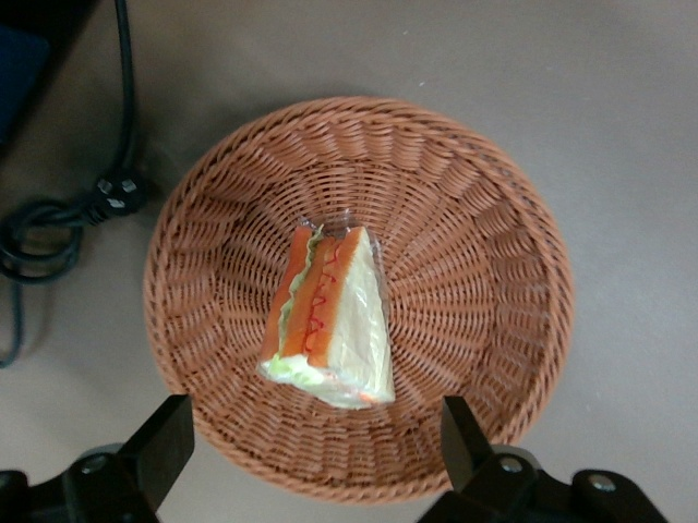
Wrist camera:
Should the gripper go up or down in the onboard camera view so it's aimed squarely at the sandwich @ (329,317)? Up
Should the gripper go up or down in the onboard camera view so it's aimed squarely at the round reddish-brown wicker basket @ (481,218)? Up
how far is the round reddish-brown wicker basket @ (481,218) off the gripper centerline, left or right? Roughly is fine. Right 105 mm
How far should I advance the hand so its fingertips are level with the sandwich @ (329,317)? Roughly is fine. About 67 mm
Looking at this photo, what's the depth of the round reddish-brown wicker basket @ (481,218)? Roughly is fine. About 300 mm
